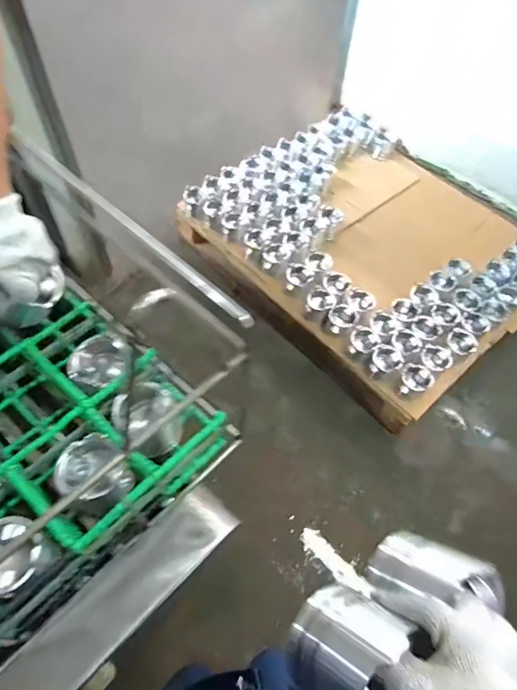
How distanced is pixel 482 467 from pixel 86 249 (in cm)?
133.4

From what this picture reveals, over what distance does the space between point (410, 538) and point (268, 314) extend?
125.9cm

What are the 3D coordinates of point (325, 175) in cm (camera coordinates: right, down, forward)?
(27.0, -66.7, 186.9)

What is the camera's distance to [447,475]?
4.673 ft

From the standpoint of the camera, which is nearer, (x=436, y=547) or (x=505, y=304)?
(x=436, y=547)

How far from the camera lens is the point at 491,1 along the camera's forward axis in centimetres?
188.8

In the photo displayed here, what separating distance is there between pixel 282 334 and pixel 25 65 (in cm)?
103.1

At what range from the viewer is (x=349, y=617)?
13.15 inches

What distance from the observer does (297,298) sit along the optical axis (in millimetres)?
1573

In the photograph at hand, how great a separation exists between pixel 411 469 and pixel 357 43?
1.921 m

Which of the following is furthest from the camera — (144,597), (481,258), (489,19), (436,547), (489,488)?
(489,19)

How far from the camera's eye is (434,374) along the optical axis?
1.390m

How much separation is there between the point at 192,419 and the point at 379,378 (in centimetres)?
84.4

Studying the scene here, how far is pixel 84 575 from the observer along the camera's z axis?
23.52 inches

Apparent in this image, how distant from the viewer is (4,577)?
530 mm

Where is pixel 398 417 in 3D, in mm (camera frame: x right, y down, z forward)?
(440, 232, 1395)

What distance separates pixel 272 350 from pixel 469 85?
146.6cm

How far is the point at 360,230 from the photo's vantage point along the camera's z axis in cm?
183.4

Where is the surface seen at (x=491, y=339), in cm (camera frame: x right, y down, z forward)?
(80.4, -1.3, 155.6)

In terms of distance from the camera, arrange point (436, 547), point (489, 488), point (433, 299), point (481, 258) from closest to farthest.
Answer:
point (436, 547)
point (489, 488)
point (433, 299)
point (481, 258)

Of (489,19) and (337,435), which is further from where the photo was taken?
(489,19)

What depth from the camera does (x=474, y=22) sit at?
1.950 m

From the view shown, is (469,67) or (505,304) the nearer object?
(505,304)
